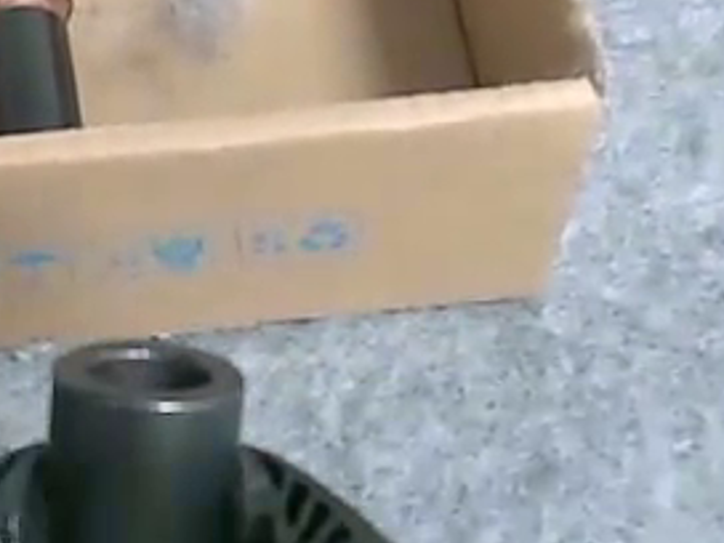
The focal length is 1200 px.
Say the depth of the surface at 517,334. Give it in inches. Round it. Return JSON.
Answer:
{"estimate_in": 8}
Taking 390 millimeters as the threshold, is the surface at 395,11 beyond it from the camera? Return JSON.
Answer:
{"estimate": false}
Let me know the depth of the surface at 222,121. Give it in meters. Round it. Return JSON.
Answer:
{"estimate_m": 0.16}
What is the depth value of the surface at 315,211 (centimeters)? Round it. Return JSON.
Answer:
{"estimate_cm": 18}
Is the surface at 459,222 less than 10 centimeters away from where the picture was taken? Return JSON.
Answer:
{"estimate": false}
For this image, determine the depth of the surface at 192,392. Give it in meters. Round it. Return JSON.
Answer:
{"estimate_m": 0.12}
